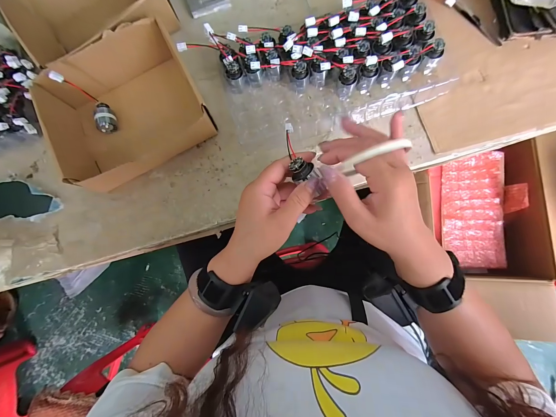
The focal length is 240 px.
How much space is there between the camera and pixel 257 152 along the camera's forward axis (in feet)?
1.279

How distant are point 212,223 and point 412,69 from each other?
0.384 m

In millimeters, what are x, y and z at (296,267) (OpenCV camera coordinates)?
(40, 129, 536)

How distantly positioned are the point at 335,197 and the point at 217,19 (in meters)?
0.410

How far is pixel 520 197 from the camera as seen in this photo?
0.772 metres

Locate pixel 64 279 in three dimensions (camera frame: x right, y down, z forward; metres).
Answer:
(-0.964, 0.319, 1.104)

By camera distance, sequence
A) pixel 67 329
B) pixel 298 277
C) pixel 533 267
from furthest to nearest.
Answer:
pixel 67 329 → pixel 533 267 → pixel 298 277

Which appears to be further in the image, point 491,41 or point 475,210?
point 475,210

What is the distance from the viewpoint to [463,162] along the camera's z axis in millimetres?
820

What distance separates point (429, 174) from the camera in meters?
0.806

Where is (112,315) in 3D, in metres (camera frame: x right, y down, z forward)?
(-0.723, 0.466, 1.070)

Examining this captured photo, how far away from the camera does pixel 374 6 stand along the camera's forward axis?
366 mm

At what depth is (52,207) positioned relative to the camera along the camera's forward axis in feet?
1.296

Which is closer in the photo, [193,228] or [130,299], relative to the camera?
[193,228]

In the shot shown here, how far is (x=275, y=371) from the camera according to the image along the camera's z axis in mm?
208

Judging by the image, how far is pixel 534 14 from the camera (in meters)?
0.350

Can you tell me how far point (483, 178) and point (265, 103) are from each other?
840mm

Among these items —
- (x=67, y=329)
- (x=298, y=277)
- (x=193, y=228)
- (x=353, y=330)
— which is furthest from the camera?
(x=67, y=329)

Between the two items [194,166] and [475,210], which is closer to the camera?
[194,166]

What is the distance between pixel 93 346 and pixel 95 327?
0.076 metres

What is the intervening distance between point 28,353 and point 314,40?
1.500 meters

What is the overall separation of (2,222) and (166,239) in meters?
0.269

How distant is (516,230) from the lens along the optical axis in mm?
819
